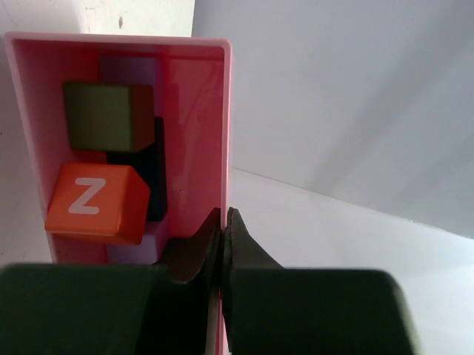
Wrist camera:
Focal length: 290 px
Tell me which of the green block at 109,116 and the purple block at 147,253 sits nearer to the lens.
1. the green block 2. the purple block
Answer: 1
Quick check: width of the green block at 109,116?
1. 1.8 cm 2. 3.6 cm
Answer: 2
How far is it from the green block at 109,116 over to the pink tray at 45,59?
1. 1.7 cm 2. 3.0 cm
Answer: 2
